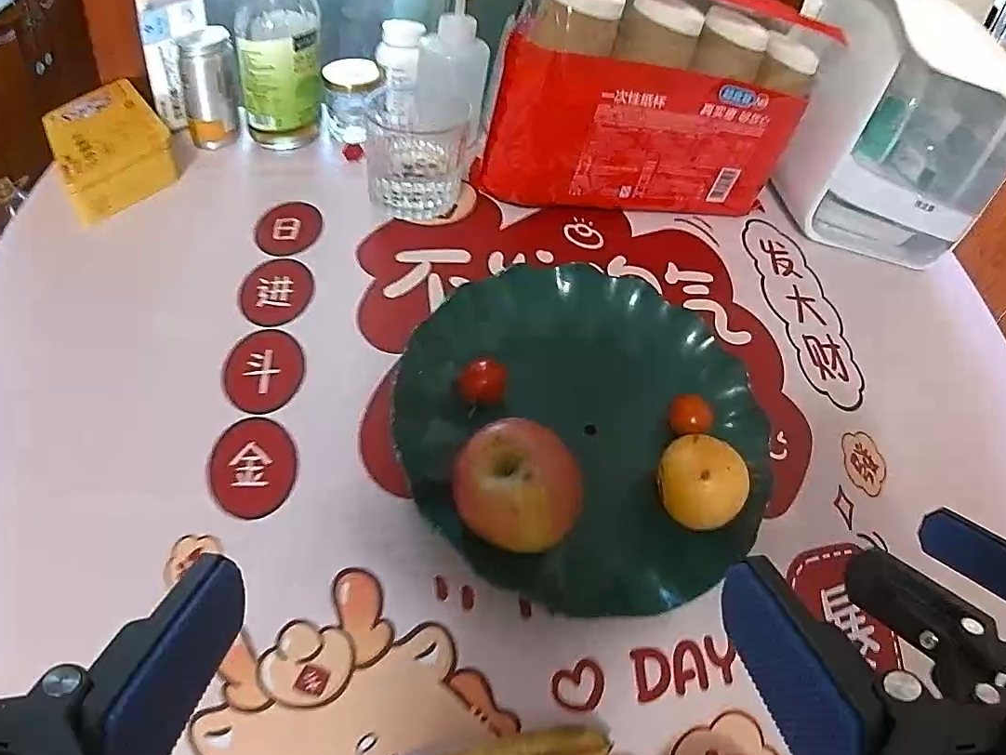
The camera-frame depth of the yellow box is 39 cm.
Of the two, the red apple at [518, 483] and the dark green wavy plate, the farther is the dark green wavy plate.
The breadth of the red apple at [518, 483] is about 7 cm.
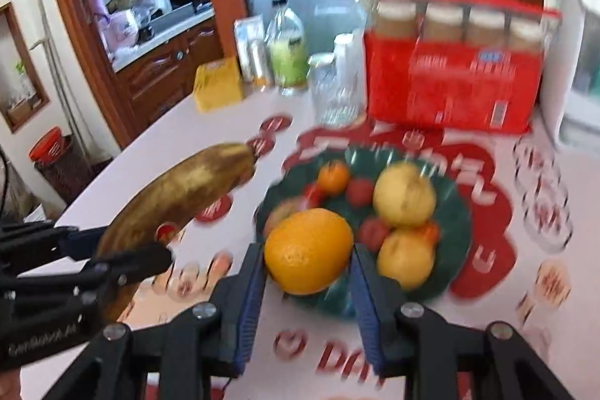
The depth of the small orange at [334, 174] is 37 cm.
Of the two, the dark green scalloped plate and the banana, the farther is the dark green scalloped plate.
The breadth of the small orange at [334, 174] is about 4 cm.
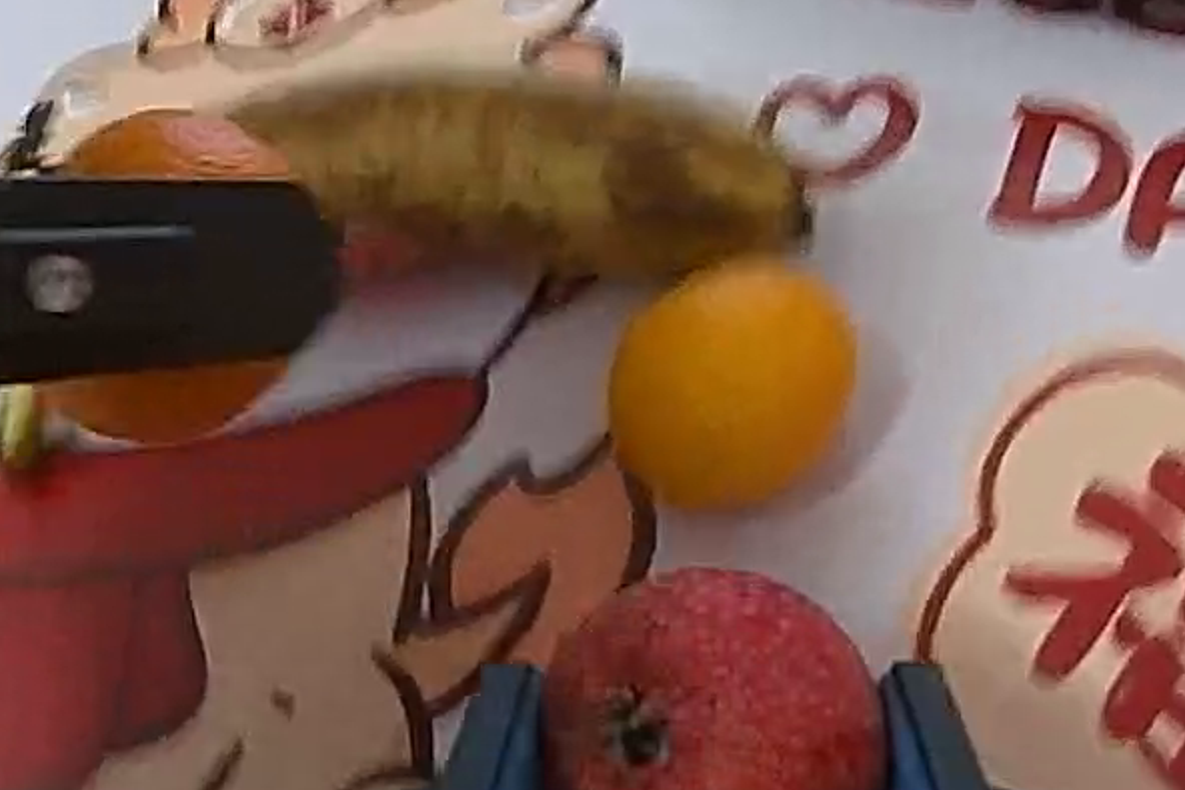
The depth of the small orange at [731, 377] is 16 cm.
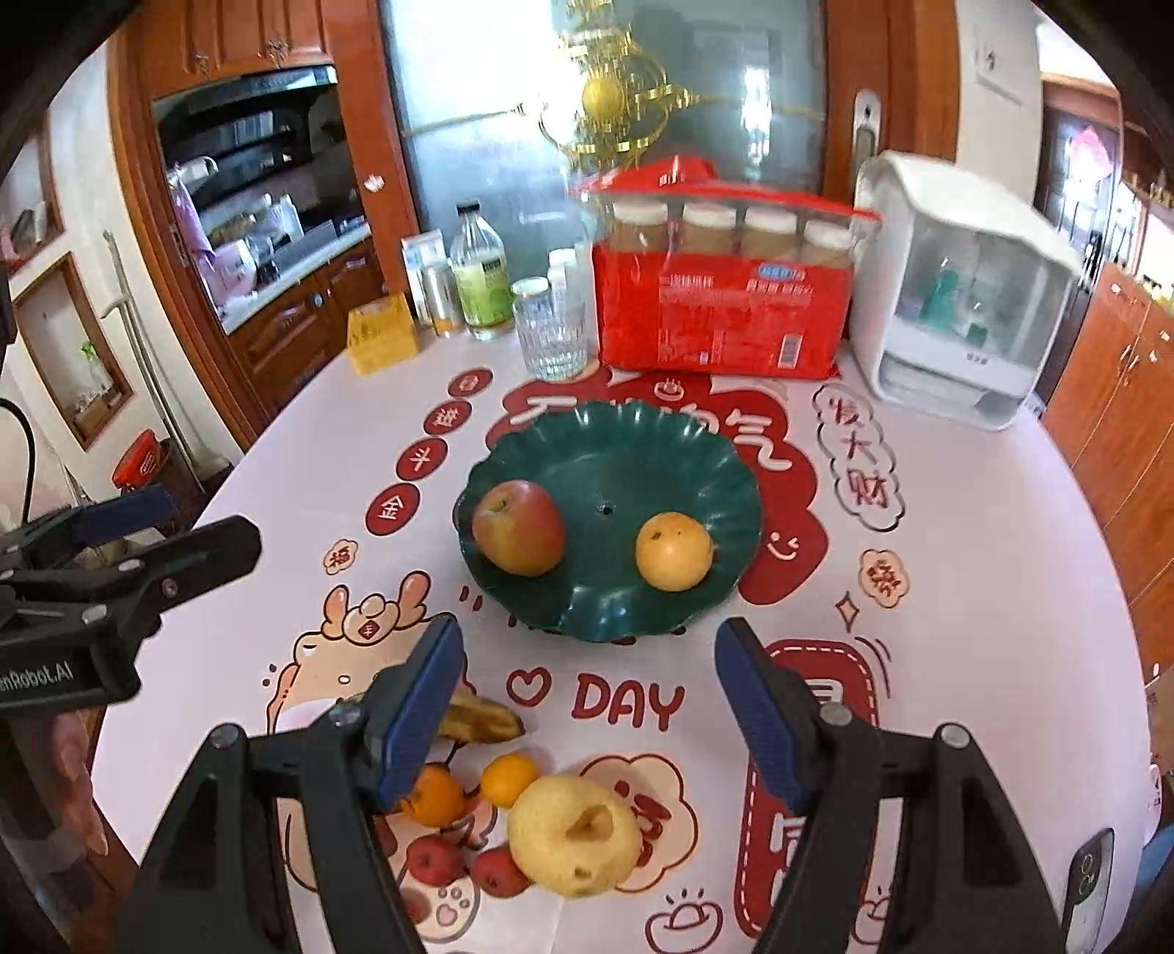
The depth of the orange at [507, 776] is 22 cm.
